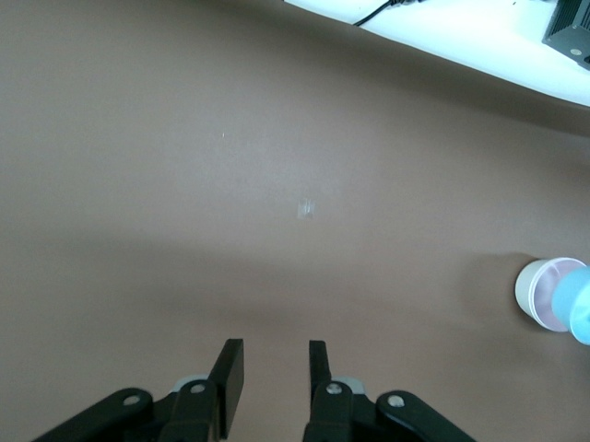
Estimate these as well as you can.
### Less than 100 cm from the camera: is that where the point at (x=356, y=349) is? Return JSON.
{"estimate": true}

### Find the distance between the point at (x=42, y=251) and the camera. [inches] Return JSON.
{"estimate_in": 19.0}

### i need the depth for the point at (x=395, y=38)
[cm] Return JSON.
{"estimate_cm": 53.7}

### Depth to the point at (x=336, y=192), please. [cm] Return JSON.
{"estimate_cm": 54.1}

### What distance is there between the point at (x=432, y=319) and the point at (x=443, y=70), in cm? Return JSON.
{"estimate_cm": 39.7}

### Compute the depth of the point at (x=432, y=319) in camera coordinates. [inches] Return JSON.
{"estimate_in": 22.8}

